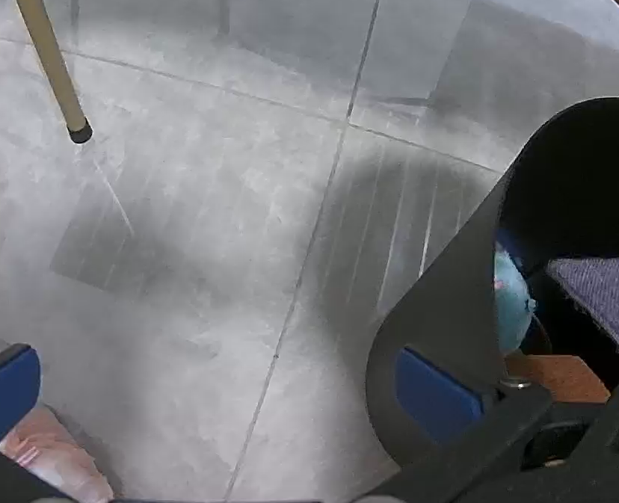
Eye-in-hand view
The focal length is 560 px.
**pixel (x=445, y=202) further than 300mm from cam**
Yes.

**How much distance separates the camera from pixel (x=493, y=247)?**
From the viewpoint of this photo, pixel (x=493, y=247) is 219mm away.

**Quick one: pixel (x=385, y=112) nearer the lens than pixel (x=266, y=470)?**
No.

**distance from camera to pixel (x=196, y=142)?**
The camera depth at pixel (x=196, y=142) is 535mm.

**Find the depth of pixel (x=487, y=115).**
Pixel (x=487, y=115) has a depth from the camera of 587mm.

